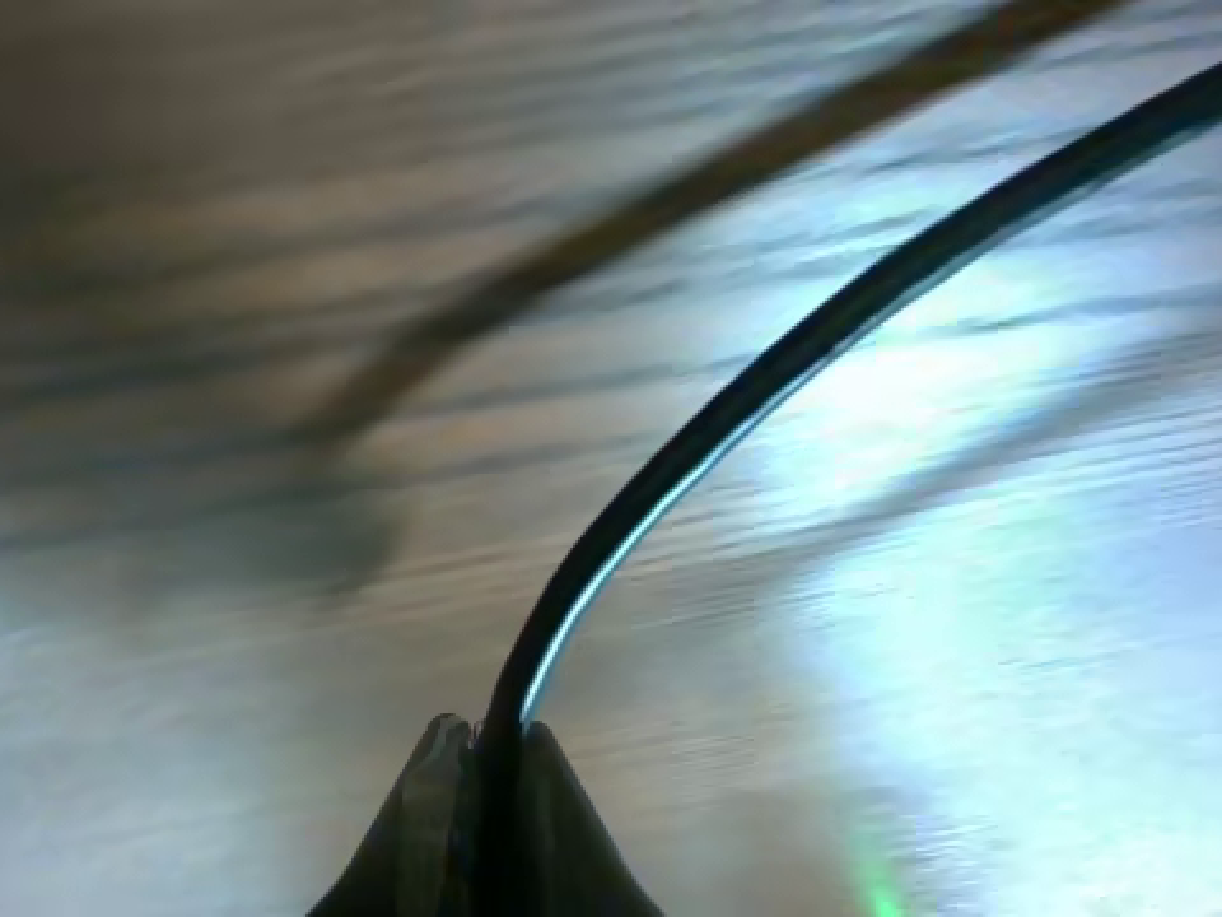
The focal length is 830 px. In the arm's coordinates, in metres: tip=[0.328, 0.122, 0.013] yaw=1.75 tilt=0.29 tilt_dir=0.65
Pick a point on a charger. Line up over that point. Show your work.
Charger: pixel (714, 434)
Spot straight below the gripper: (476, 591)
Offset right in the picture ≈ 0.026 m
Offset up in the picture ≈ 0.032 m
Picture right, in the arm's axes = (cos(yaw), sin(yaw)) = (cos(1.75), sin(1.75)) = (-0.178, 0.984)
Picture up, in the arm's axes = (-sin(yaw), cos(yaw)) = (-0.984, -0.178)
Move = offset right · picture right + offset up · picture up = 0.026 · (-0.178, 0.984) + 0.032 · (-0.984, -0.178) = (-0.036, 0.020) m
Target = tip + move = (0.328, 0.122) + (-0.036, 0.020) = (0.292, 0.142) m
Distance to move = √((-0.036)² + 0.020²) = 0.041 m
Lined up before the move (within 0.02 m)? 0.041 ≥ 0.02, so no
